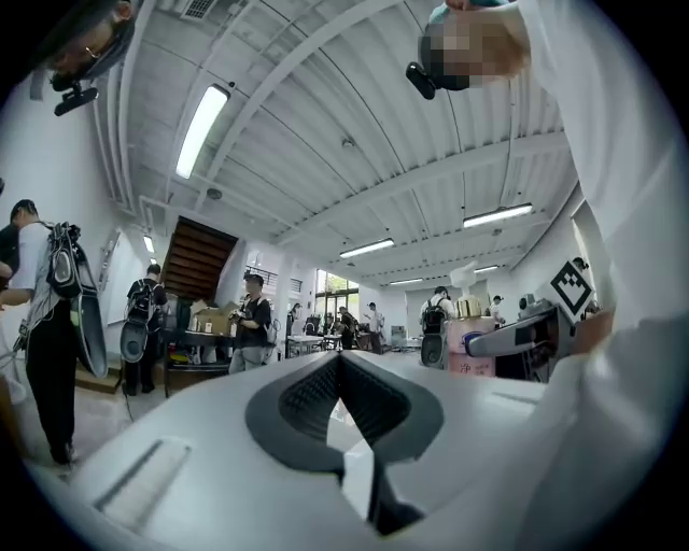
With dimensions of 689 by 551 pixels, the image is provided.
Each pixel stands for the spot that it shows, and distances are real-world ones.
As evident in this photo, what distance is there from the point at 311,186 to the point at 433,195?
70.58 inches

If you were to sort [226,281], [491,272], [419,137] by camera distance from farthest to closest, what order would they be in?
[491,272] → [226,281] → [419,137]

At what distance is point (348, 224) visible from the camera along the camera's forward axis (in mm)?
2964

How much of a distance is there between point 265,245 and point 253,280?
1.784 metres

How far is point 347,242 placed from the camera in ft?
11.966

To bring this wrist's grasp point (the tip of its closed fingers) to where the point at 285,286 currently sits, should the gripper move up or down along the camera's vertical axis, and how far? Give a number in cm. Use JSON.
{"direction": "down", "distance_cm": 22.3}

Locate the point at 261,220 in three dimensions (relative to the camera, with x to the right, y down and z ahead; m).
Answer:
(-1.548, -1.014, 2.770)

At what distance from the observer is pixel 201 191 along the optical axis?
1.649 meters

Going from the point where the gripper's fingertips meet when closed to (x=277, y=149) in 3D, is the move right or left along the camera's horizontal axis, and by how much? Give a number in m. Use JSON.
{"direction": "left", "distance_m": 0.752}

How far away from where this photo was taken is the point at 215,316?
6.956 feet

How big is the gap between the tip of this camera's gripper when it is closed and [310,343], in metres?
3.902

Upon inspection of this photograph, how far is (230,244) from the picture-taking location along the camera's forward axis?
3101mm

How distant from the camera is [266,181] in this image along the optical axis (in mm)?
1921

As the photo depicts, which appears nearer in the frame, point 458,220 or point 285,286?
point 458,220

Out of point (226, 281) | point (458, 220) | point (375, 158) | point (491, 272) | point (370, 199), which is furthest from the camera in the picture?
point (491, 272)

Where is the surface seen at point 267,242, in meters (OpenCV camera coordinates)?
(-1.582, -0.654, 3.160)

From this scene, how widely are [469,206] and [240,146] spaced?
341.2 cm

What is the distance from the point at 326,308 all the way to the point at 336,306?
1.035 ft

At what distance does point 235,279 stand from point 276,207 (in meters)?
1.669

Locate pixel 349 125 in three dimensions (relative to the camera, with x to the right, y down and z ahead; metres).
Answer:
(0.054, -1.459, 1.260)

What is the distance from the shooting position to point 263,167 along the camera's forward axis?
5.560ft

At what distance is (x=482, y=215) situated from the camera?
6.533ft

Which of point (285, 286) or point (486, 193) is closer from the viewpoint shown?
point (486, 193)

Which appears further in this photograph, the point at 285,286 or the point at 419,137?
the point at 285,286

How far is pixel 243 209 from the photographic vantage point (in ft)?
8.037

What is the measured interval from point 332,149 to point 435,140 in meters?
1.141

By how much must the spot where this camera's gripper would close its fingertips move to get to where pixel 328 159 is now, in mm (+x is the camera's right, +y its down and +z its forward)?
(-182, -1394, 1559)
